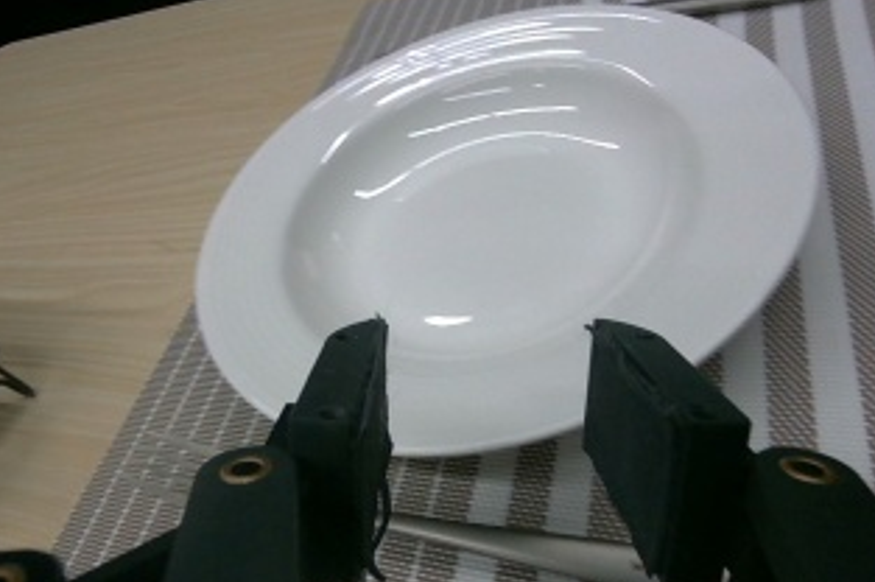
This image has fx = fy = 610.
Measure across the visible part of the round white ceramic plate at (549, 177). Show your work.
True span ≈ 20.2 cm
Opposite edges: (226, 377), (784, 80)
Apparent span = sqrt((784 - 226)^2 + (377 - 80)^2) = 632 px
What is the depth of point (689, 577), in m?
0.08
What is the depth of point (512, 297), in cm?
21.5
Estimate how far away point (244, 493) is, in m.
0.07
